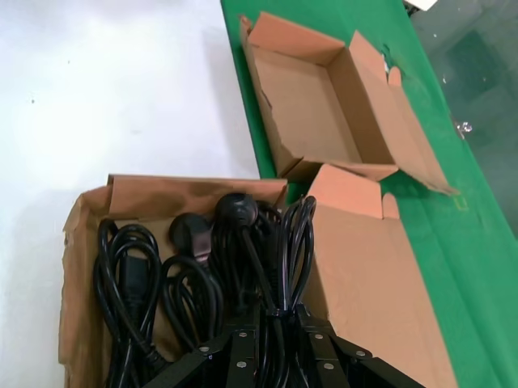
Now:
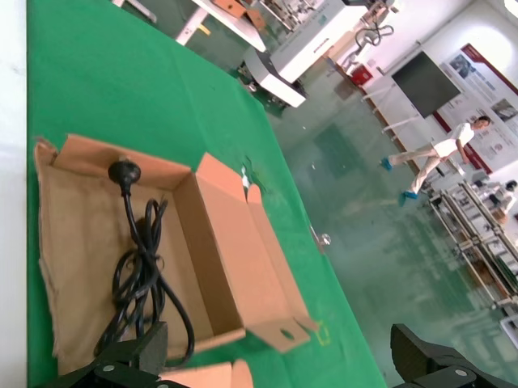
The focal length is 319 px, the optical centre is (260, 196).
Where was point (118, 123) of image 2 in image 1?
[280, 12]
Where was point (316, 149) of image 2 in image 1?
[449, 62]
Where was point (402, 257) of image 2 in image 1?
out of view
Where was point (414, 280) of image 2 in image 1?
out of view
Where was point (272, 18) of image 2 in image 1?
out of view
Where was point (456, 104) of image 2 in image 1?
out of view
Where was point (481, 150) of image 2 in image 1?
out of view
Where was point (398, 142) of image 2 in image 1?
out of view
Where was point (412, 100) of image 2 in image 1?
out of view
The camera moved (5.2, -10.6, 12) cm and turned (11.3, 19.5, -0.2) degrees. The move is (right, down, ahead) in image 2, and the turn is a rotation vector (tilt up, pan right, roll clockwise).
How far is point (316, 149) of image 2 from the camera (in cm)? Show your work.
Match in image 1: (449, 62)
Lens distortion: small
Without the rotation = (449, 62) rotated by (-11.3, -19.5, 0.2) degrees = (317, 143)
Disparity in y = 143 - 149 = -6 px, too small to triangulate
Estimated depth ≈ 374.2 cm
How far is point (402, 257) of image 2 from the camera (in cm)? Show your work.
Match in image 1: out of view, so can't triangulate
Estimated depth ≈ 379.9 cm
